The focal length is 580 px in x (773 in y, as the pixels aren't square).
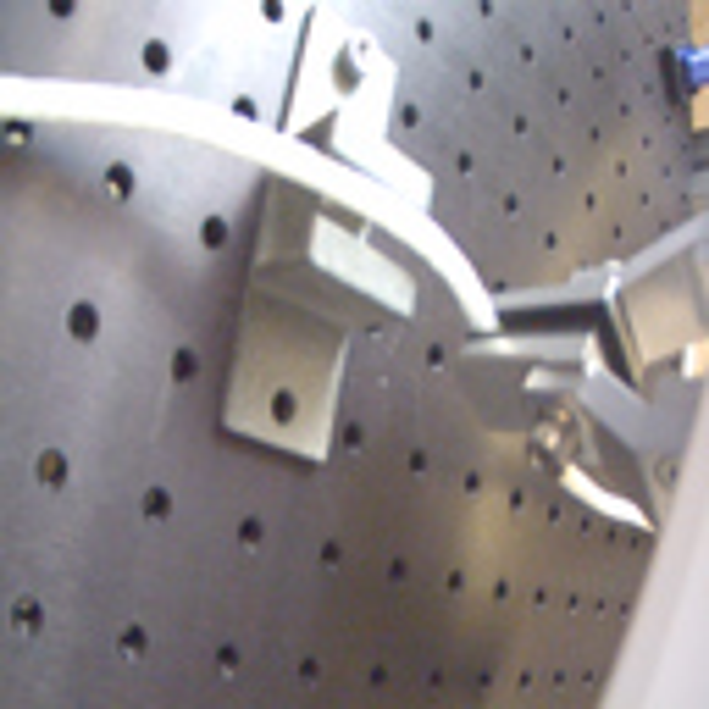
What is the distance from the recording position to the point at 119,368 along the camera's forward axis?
0.12m

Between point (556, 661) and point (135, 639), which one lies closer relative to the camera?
point (135, 639)

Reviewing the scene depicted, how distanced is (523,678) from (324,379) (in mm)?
133

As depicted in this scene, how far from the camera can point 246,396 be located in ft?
0.44

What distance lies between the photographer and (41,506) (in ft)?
0.36

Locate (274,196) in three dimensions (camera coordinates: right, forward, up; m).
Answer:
(-0.021, 0.138, 0.029)

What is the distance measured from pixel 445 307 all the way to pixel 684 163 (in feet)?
0.69

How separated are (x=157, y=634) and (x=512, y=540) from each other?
0.12 m

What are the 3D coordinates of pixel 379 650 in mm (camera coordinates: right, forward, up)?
(6, 164, -65)

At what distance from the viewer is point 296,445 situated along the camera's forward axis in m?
0.14

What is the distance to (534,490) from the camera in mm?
205

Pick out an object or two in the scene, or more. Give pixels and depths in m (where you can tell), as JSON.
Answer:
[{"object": "fixture", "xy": [301, 290], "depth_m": 0.132}, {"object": "cable", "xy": [168, 124]}]

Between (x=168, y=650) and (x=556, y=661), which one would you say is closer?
(x=168, y=650)

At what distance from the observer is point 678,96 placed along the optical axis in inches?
11.24

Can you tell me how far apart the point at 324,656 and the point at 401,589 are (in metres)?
0.03

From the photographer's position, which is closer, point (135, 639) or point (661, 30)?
point (135, 639)

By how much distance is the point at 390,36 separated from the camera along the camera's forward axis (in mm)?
164

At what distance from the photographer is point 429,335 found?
173 millimetres
